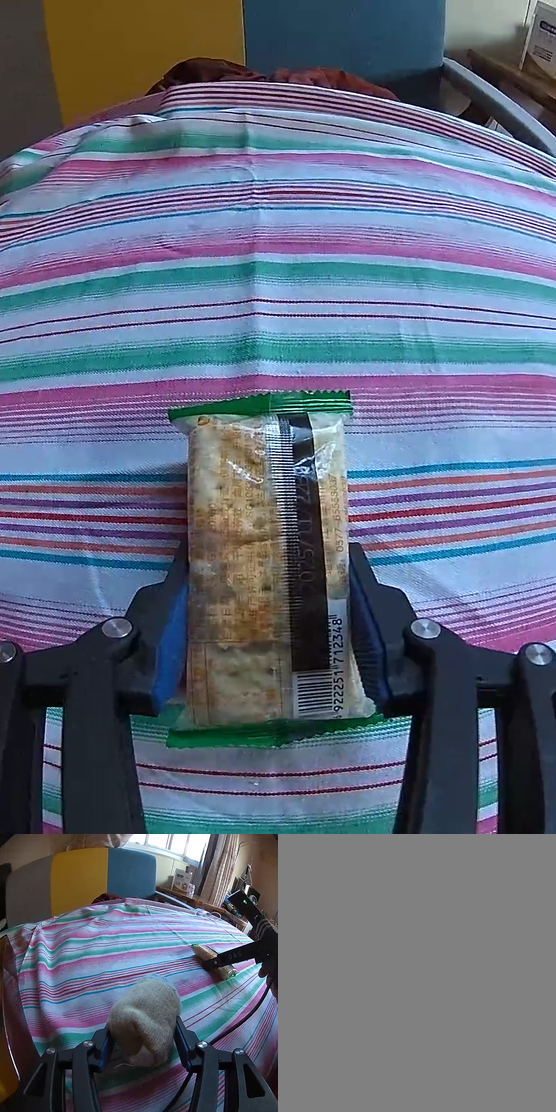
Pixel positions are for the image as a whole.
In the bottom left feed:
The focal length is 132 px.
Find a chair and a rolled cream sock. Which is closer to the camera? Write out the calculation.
Chair: pixel (81, 883), depth ≈ 57.1 cm
Rolled cream sock: pixel (146, 1017), depth ≈ 8.7 cm
Depths: 8.7 < 57.1
Answer: rolled cream sock
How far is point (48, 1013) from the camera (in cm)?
11.0
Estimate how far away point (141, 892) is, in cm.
79.1
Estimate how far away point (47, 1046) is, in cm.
9.5
